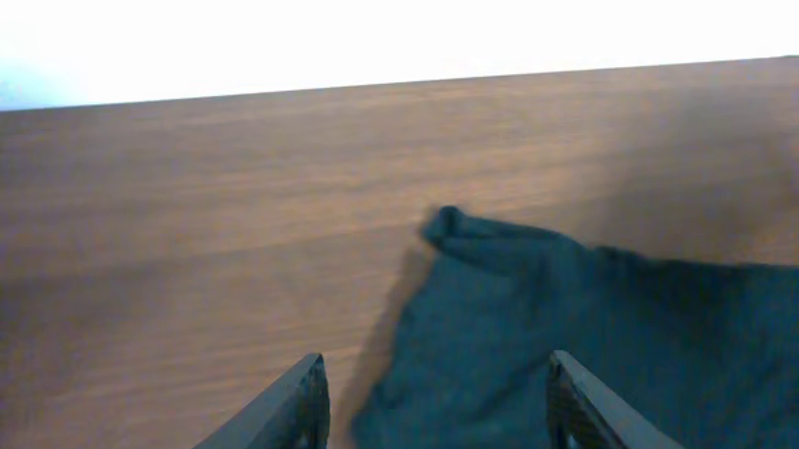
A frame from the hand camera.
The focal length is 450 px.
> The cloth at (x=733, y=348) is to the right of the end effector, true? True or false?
True
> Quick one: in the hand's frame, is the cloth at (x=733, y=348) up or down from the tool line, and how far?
Down 14.9 centimeters.
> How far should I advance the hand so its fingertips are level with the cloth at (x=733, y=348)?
Approx. 17.2 centimeters.
